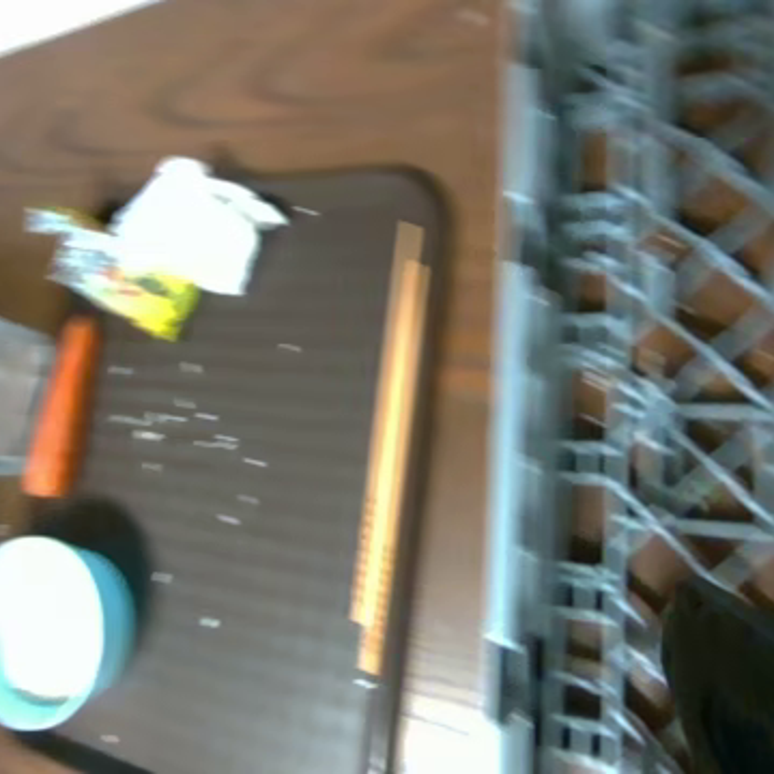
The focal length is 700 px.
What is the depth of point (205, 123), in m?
0.528
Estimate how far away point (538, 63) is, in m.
0.329
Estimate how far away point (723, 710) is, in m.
0.083
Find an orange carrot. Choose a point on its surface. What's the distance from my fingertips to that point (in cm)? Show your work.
Where the fingertips would meet: at (323, 639), depth ~ 9.5 cm
Orange carrot: at (61, 426), depth ~ 50.6 cm
Forward = object depth - fingertip depth = 50.6 - 9.5 = 41.1 cm
Right of the fingertips ~ -19.1 cm
Down from the fingertips ~ -0.3 cm
Straight-line distance = sqrt(forward**2 + right**2 + down**2) = sqrt(41.1**2 + (-19.1)**2 + (-0.3)**2) = 45.3 cm
